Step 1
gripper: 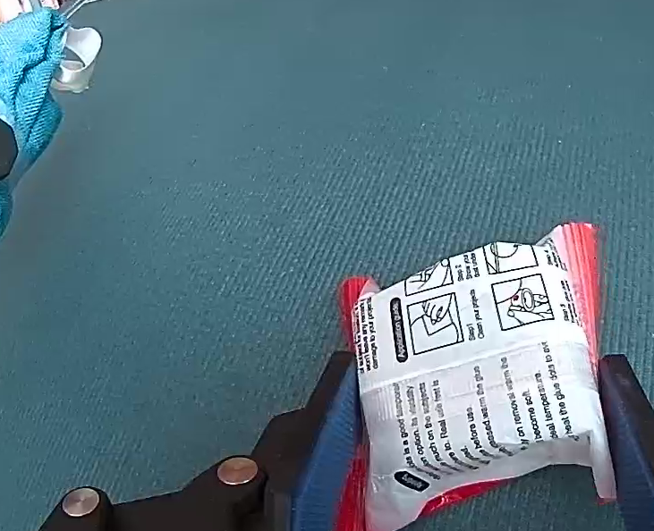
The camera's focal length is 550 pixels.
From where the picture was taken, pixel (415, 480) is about 10.5 cm away.
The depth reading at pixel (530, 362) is 9.9 cm.
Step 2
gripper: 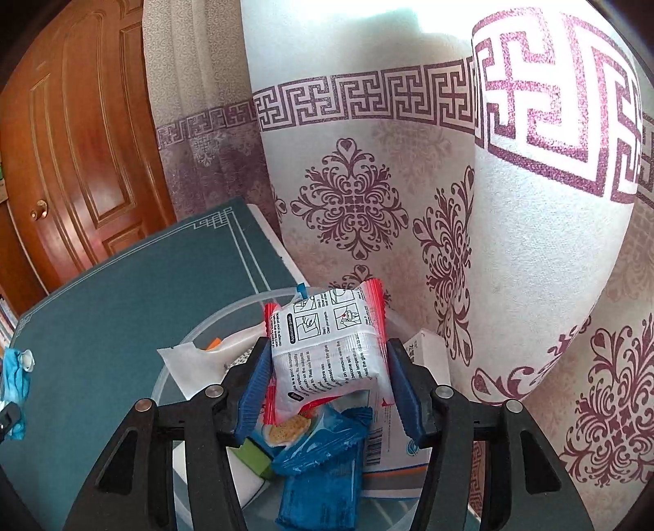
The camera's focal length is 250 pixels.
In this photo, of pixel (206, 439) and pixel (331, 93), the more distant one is pixel (331, 93).
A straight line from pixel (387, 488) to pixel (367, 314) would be 9.7 cm long.
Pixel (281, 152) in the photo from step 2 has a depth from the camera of 24.5 cm.
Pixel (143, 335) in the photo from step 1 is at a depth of 16.7 cm.
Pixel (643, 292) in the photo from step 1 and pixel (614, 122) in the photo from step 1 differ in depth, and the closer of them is pixel (643, 292) in the photo from step 1.
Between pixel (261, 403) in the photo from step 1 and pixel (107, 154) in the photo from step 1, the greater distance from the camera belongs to pixel (107, 154) in the photo from step 1.
